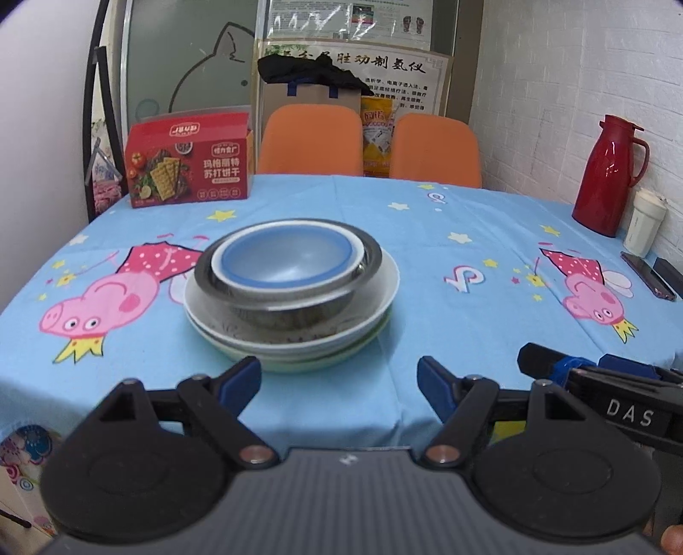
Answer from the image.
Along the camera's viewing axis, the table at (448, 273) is 36.5 cm out.
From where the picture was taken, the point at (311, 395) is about 21.0 cm away.
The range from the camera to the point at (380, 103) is 133.3 cm.
